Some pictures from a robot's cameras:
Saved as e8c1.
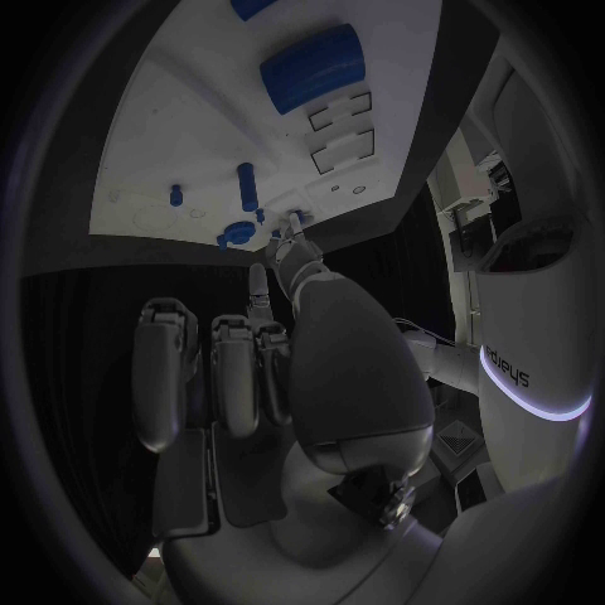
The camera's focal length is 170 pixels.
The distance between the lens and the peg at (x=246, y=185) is 15 centimetres.
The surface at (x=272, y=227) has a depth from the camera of 36 centimetres.
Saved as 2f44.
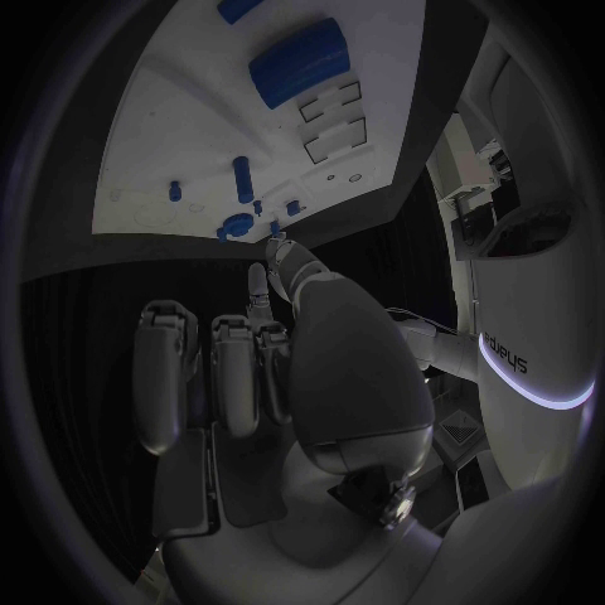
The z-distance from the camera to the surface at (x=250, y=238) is 46 centimetres.
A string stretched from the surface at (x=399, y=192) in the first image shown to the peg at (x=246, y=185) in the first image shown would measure 33 centimetres.
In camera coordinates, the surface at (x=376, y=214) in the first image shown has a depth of 43 centimetres.
